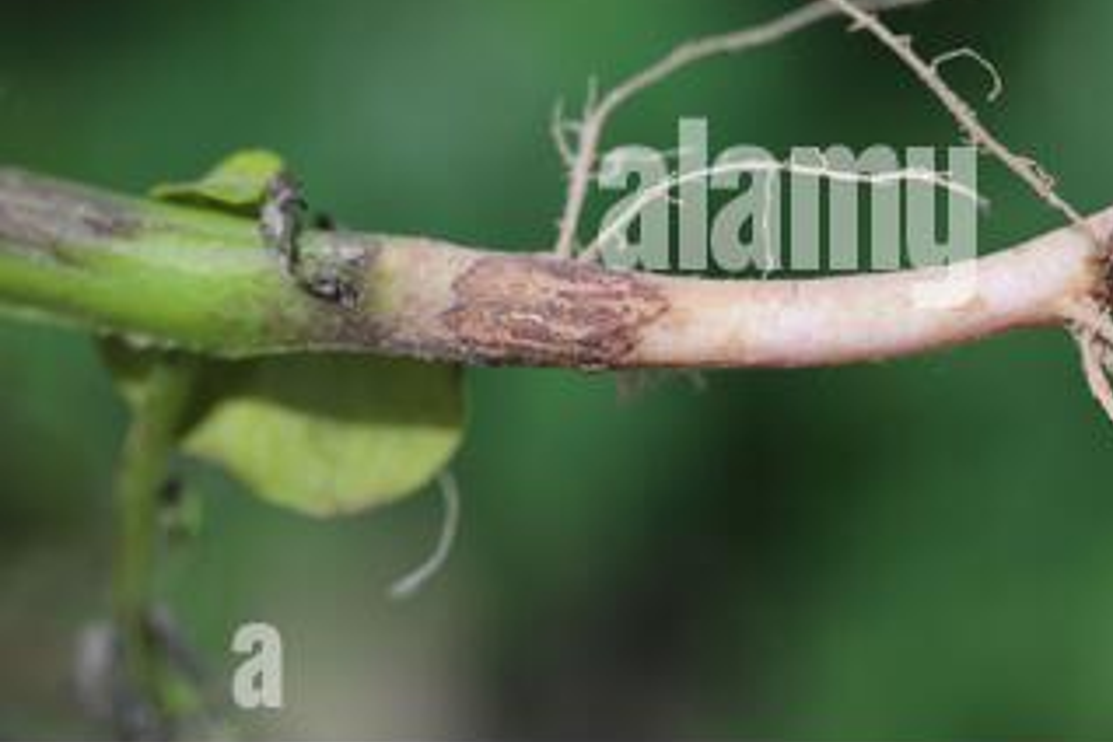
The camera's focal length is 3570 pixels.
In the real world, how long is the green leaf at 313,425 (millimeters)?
22
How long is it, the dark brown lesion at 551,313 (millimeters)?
13
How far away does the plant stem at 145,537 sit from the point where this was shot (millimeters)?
233
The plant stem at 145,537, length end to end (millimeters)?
24
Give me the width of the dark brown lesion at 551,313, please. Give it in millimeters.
6
